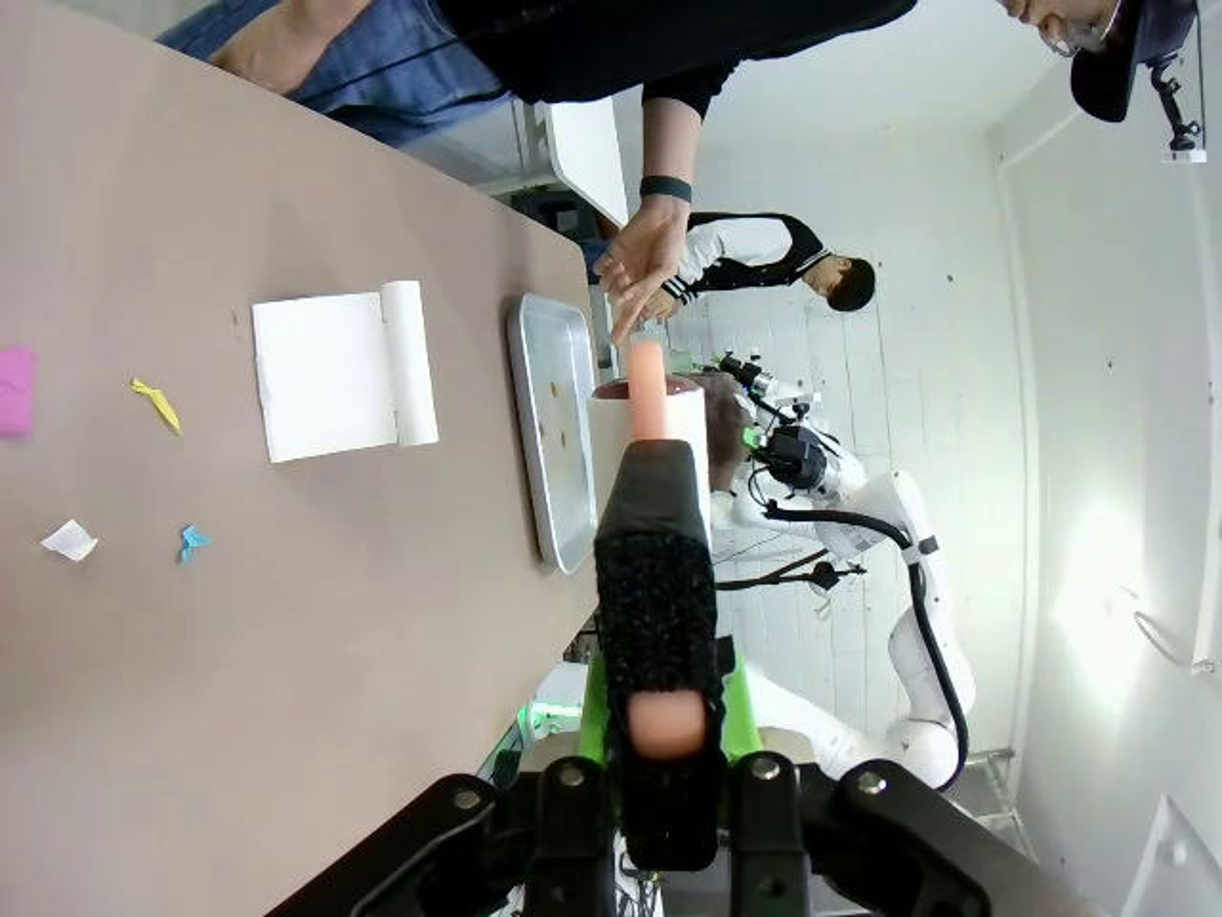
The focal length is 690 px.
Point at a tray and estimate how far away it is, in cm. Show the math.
Pixel: (548, 333)
Edge pixels: (544, 299), (574, 568)
Apparent span = sqrt((574 - 544)^2 + (568 - 299)^2) = 271 px
True span ≈ 36.3 cm
Distance = focal length * true span / apparent span = 690 * 36.3 / 271 = 92.4 cm
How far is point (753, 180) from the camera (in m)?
3.44
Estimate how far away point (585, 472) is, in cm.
107.6
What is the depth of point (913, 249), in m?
3.26
